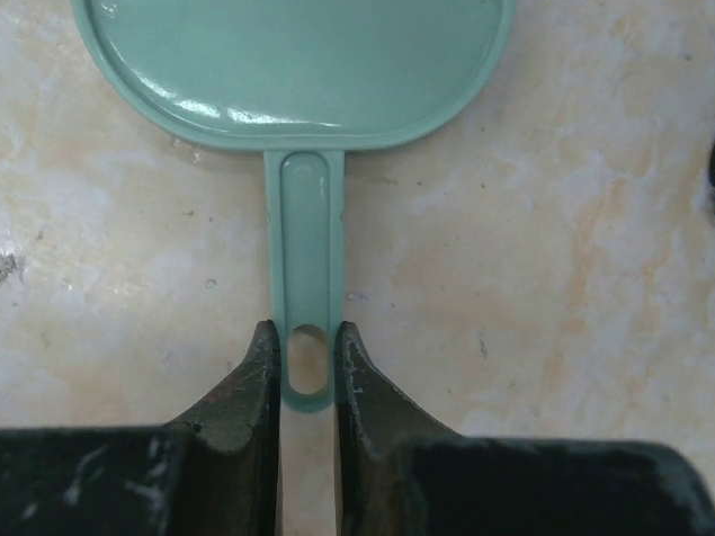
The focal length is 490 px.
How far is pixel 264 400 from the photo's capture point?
0.088 metres

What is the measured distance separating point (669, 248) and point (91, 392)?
0.688 feet

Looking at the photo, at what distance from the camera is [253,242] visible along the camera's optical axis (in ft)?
0.497

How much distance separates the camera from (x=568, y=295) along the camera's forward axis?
0.596ft

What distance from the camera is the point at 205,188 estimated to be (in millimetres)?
145

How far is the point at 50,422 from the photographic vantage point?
0.148 m

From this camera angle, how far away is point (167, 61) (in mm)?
128

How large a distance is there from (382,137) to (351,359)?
0.213ft

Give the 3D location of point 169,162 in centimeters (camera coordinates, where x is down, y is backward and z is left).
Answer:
(-3.1, -14.1, 5.6)

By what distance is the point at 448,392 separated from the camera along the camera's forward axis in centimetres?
17.9

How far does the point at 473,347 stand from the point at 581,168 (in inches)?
2.85

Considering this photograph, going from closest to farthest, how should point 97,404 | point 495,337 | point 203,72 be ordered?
point 203,72
point 97,404
point 495,337

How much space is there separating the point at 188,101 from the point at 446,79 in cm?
7.3

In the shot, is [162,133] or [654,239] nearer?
[162,133]

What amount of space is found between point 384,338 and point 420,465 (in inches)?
5.34

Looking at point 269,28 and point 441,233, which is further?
point 441,233

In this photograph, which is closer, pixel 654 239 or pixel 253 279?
pixel 253 279

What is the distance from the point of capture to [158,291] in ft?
0.485

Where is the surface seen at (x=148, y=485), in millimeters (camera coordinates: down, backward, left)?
(15, -32, 14)

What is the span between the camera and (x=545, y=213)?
6.80 inches

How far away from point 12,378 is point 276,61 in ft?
0.408

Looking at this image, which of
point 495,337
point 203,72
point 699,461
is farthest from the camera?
point 699,461

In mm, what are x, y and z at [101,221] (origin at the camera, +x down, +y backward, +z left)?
(-14, -140, 76)
